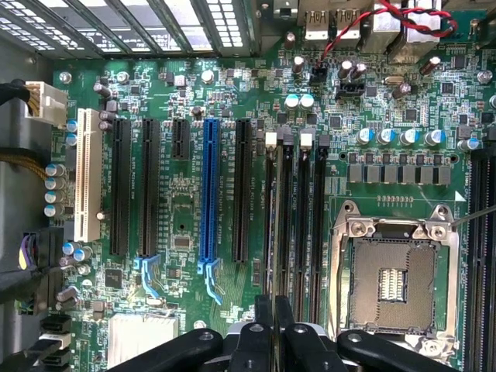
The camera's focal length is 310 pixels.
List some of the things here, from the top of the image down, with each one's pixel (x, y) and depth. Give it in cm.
- cylindrical capacitor: [298, 61]; 18.3 cm
- cylindrical capacitor: [346, 66]; 18.0 cm
- cylindrical capacitor: [426, 69]; 18.2 cm
- cylindrical capacitor: [359, 69]; 18.0 cm
- cylindrical capacitor: [404, 89]; 17.8 cm
- cylindrical capacitor: [104, 91]; 20.1 cm
- cylindrical capacitor: [291, 101]; 18.8 cm
- cylindrical capacitor: [306, 101]; 18.6 cm
- black PCIe slot: [243, 128]; 19.1 cm
- cylindrical capacitor: [364, 136]; 18.4 cm
- cylindrical capacitor: [385, 136]; 18.2 cm
- white PCI slot: [90, 137]; 19.3 cm
- cylindrical capacitor: [435, 137]; 17.9 cm
- cylindrical capacitor: [408, 137]; 18.1 cm
- cylindrical capacitor: [470, 144]; 17.7 cm
- black PCIe slot: [121, 148]; 19.7 cm
- cylindrical capacitor: [50, 183]; 20.2 cm
- black PCIe slot: [149, 195]; 19.8 cm
- cylindrical capacitor: [51, 197]; 20.2 cm
- cylindrical capacitor: [83, 253]; 20.2 cm

